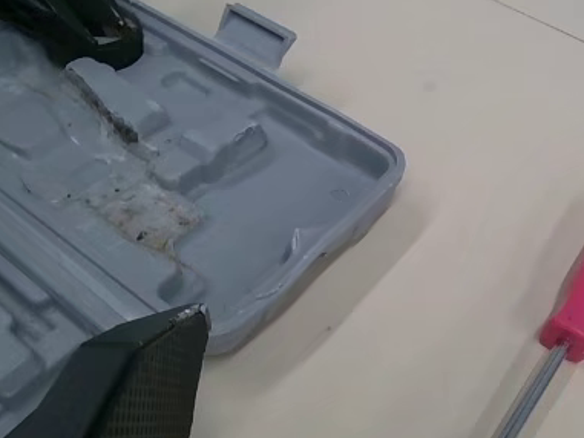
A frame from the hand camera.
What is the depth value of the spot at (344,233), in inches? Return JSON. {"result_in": 8.9}
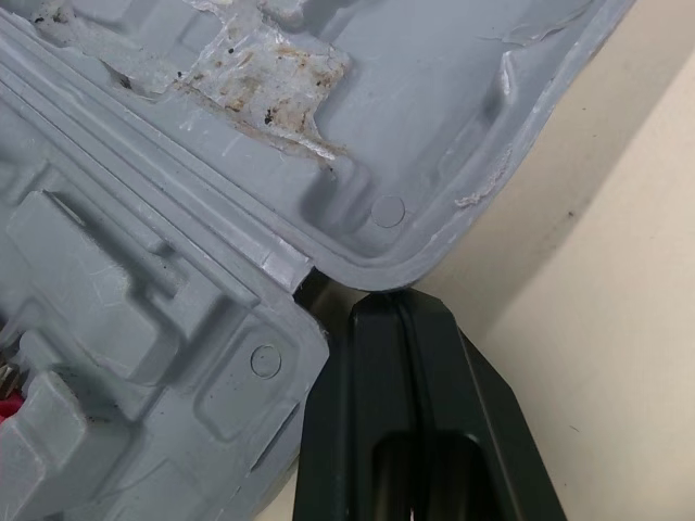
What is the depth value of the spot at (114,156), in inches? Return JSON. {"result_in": 4.4}
